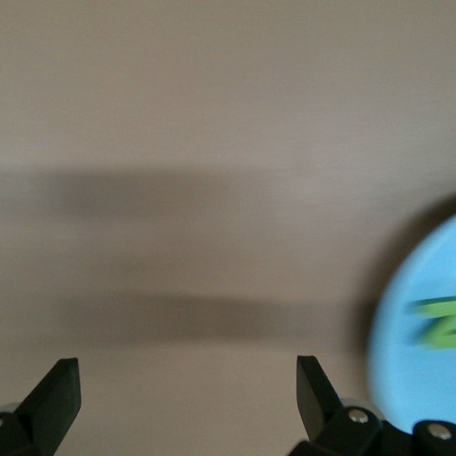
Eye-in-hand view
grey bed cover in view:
no
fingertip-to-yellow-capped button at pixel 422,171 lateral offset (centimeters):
yellow-capped button not found
